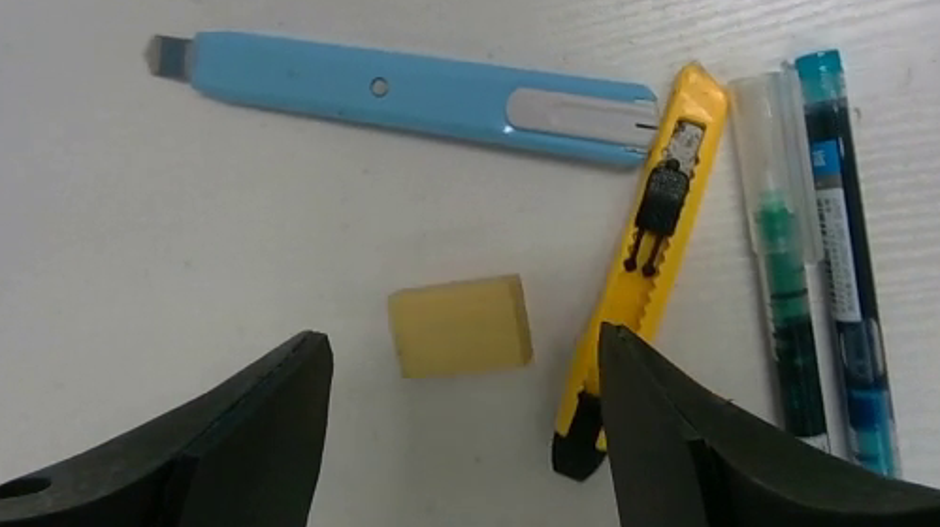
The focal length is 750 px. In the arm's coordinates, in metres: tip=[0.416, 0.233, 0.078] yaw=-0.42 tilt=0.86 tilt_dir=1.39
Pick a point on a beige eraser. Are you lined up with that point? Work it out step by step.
Beige eraser: pixel (454, 328)
Where the gripper would land if lowered straight down: (504, 322)
Offset right in the picture ≈ -0.012 m
Offset up in the picture ≈ -0.002 m
Picture right, in the arm's axes = (cos(yaw), sin(yaw)) = (cos(-0.42), sin(-0.42)) = (0.913, -0.408)
Picture up, in the arm's axes = (-sin(yaw), cos(yaw)) = (0.408, 0.913)
Move = offset right · picture right + offset up · picture up = -0.012 · (0.913, -0.408) + (-0.002) · (0.408, 0.913) = (-0.012, 0.003) m
Target = tip + move = (0.416, 0.233) + (-0.012, 0.003) = (0.404, 0.236) m
Distance to move = √((-0.012)² + 0.003²) = 0.012 m
Lined up (within 0.02 m)? 0.012 < 0.02, so yes
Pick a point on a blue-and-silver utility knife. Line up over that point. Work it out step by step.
Blue-and-silver utility knife: pixel (564, 115)
Where the gripper would land if lowered straight down: (504, 322)
Offset right in the picture ≈ 0.016 m
Offset up in the picture ≈ 0.048 m
Picture right, in the arm's axes = (cos(yaw), sin(yaw)) = (cos(-0.42), sin(-0.42)) = (0.913, -0.408)
Picture up, in the arm's axes = (-sin(yaw), cos(yaw)) = (0.408, 0.913)
Move = offset right · picture right + offset up · picture up = 0.016 · (0.913, -0.408) + 0.048 · (0.408, 0.913) = (0.034, 0.037) m
Target = tip + move = (0.416, 0.233) + (0.034, 0.037) = (0.450, 0.270) m
Distance to move = √(0.034² + 0.037²) = 0.050 m
Lined up before the move (within 0.02 m)? 0.050 ≥ 0.02, so no
